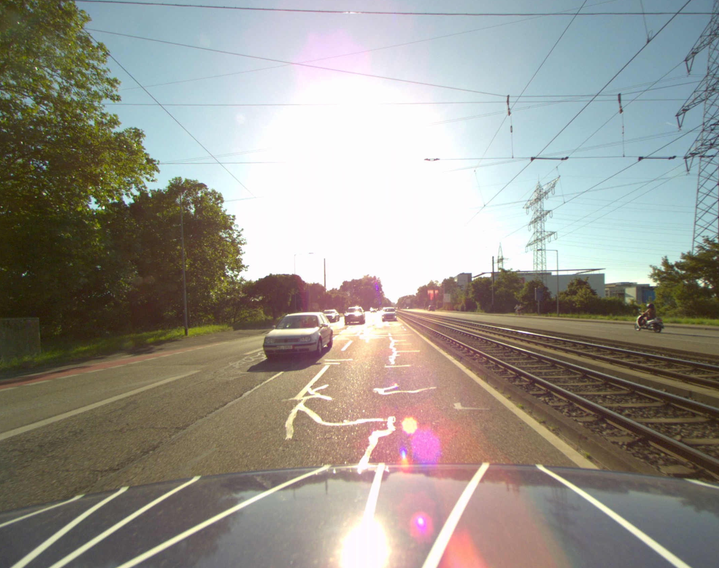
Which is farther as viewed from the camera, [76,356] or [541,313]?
[541,313]

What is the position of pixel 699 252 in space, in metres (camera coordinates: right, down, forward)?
(37.88, -3.55, 31.83)

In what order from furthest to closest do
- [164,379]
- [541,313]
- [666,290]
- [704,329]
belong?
[541,313] > [666,290] > [704,329] > [164,379]

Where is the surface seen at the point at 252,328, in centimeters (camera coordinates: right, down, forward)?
(-861, 370, 2548)

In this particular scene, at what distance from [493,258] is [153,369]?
204 ft

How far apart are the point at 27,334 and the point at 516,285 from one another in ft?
201

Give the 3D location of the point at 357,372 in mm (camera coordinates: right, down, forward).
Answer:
(-33, 2271, 7684)

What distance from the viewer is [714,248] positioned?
94.2ft

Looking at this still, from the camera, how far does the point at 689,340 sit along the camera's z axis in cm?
1162

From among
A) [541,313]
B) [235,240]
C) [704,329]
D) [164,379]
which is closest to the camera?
[164,379]

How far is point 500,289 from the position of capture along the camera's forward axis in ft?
190

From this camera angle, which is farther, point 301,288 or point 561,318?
point 301,288

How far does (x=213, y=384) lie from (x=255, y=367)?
6.48 feet

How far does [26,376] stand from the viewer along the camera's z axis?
9.92m

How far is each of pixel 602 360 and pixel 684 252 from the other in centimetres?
3773

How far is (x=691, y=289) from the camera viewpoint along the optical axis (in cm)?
2909

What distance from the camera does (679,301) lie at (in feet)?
87.2

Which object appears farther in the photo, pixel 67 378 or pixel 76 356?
pixel 76 356

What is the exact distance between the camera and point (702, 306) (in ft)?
81.2

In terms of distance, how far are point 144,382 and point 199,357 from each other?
424cm

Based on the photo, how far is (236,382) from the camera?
7.38 metres

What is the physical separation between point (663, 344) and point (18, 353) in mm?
23079

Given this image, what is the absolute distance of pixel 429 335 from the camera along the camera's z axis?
16367 millimetres
